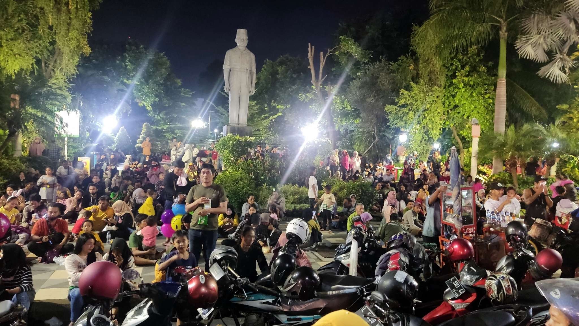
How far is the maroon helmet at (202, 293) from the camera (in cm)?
329.7
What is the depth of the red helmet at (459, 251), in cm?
496.1
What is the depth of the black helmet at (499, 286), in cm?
380.1
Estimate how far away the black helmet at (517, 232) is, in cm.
546.1
